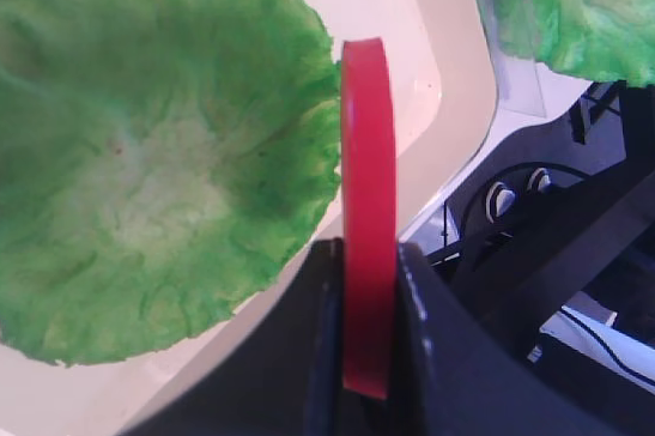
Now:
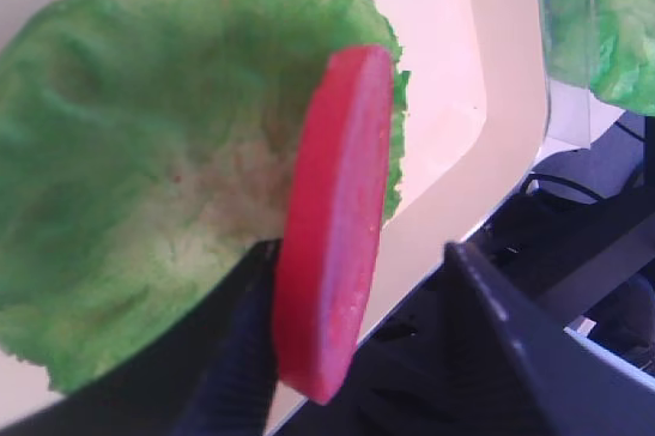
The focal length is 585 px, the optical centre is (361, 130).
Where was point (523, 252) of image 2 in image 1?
[515, 234]
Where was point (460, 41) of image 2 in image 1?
[405, 22]
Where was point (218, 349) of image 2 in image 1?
on the gripper
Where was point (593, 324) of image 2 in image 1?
[614, 314]
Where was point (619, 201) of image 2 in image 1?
[604, 177]
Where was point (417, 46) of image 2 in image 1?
[361, 28]
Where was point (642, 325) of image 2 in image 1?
out of view
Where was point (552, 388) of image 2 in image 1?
on the gripper
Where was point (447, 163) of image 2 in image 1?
[407, 140]
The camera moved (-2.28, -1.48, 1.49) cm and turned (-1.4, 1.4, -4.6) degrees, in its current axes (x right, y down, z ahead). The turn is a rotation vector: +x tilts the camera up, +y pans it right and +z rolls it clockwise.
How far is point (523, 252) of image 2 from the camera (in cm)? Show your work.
Same point in image 1: (515, 234)
Lens distortion: small
With the camera's turn undone = (515, 234) rotated by (1.4, -1.4, 4.6) degrees = (491, 230)
Parallax in x = 491 - 523 = -32 px
Pixels from centre = 491 - 361 = 130 px
Depth = (focal length * move right - pixels from centre * move ahead) / parallax = (585 * (-2.28) - 130 * 1.49) / (-32) = (-1333.8 - 193.7) / (-32) = -1527.5 / (-32) = 47.7 cm
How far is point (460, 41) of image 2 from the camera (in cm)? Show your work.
Same point in image 1: (405, 22)
Lens distortion: small
With the camera's turn undone = (405, 22) rotated by (1.4, -1.4, 4.6) degrees = (400, 11)
Parallax in x = 400 - 460 = -60 px
Pixels from centre = 400 - 361 = 39 px
Depth = (focal length * move right - pixels from centre * move ahead) / parallax = (585 * (-2.28) - 39 * 1.49) / (-60) = (-1333.8 - 58.11) / (-60) = -1391.91 / (-60) = 23.2 cm
